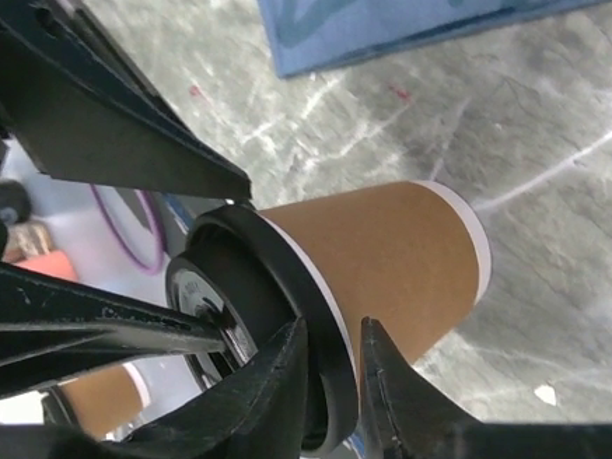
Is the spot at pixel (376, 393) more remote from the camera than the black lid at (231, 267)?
Nope.

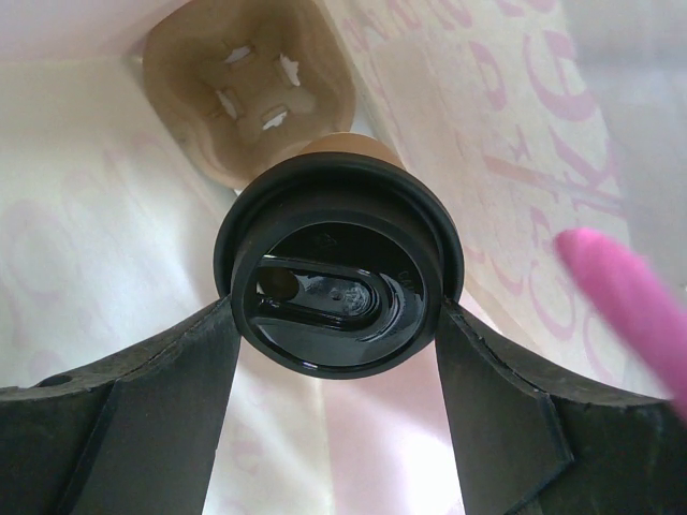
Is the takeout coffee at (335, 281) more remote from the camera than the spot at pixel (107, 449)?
Yep.

